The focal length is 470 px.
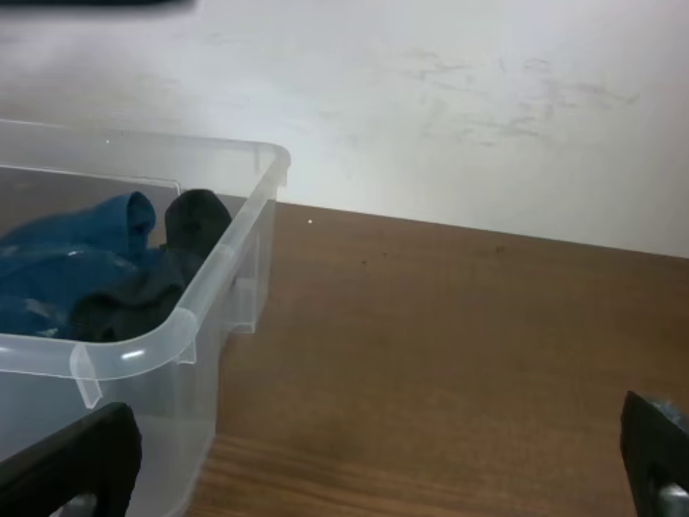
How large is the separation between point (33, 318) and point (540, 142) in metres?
0.534

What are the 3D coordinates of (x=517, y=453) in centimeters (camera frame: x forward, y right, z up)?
(30.6, 11.6, -13.0)

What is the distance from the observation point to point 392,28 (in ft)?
1.724

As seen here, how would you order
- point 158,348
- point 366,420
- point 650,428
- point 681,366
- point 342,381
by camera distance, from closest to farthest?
point 650,428, point 158,348, point 366,420, point 342,381, point 681,366

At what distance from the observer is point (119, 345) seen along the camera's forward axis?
0.549 ft

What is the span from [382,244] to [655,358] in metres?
0.299

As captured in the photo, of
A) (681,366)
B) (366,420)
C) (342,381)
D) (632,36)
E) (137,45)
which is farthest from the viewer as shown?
(137,45)

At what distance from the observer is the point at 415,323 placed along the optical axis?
1.393 ft

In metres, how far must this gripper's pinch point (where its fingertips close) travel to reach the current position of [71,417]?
0.152

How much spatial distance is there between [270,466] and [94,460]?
22.4 cm

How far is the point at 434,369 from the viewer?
37.3 cm

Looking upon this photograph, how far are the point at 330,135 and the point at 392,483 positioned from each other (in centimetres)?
43.3

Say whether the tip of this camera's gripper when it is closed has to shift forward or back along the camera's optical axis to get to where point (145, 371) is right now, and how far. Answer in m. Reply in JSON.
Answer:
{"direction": "forward", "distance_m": 0.071}

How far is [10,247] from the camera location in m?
0.358

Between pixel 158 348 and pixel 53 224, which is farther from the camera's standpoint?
pixel 53 224

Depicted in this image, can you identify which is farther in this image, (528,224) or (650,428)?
(528,224)

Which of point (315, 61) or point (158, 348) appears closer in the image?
point (158, 348)

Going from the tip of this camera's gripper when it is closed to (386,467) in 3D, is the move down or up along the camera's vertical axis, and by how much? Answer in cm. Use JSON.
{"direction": "down", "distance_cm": 9.6}

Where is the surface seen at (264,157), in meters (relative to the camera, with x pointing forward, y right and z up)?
(0.386, -0.065, 0.083)

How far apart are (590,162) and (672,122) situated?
9.4cm

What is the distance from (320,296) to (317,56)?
0.294m

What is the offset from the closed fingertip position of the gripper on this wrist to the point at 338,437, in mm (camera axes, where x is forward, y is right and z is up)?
(213, -7, -83)

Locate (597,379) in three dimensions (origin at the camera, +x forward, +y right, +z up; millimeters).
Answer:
(376, 210, -100)

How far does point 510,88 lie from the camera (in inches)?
20.97

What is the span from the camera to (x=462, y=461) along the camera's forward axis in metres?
0.297

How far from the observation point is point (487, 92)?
540 millimetres

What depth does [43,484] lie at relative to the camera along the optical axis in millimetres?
68
